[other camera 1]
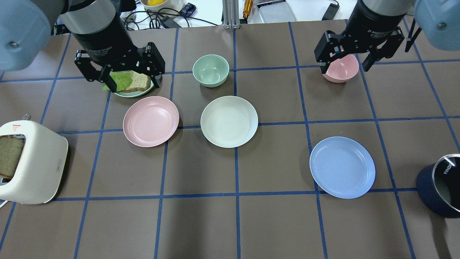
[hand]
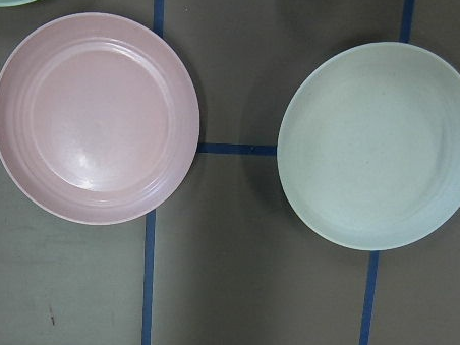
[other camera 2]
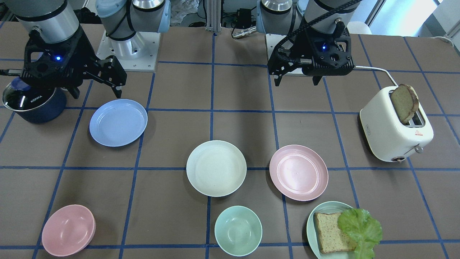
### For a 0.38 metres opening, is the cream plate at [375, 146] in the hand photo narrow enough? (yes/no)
Yes.

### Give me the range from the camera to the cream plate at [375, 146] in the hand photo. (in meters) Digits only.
0.476

